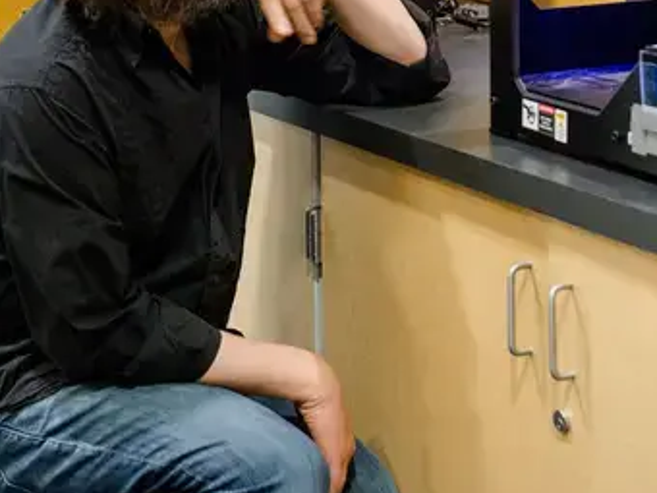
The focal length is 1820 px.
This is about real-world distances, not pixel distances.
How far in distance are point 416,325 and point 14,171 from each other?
545mm

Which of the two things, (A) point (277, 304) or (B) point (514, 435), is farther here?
(A) point (277, 304)

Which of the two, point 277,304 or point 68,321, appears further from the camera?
point 277,304

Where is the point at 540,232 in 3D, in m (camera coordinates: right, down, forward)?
(0.23, -0.02, 2.01)

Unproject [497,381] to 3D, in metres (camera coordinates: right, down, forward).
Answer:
(0.20, 0.16, 2.14)

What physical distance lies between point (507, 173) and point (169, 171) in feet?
1.38

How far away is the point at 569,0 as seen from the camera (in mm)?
3008

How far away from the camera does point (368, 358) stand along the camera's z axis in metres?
2.40

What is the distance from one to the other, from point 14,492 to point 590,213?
818 millimetres

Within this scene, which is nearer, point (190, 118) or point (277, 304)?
point (190, 118)

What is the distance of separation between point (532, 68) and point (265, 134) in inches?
20.2

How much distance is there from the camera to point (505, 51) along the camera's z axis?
84.5 inches

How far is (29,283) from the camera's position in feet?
6.89

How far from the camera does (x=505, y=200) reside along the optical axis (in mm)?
2051

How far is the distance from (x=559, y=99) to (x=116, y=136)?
1.69 ft

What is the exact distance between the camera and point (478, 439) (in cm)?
219

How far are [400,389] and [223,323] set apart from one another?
0.24 m

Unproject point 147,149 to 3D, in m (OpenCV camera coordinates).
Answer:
(-0.22, -0.12, 2.16)

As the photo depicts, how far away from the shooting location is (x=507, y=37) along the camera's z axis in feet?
7.04

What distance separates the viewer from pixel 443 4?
3.14 meters

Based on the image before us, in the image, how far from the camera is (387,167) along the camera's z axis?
2.29 m
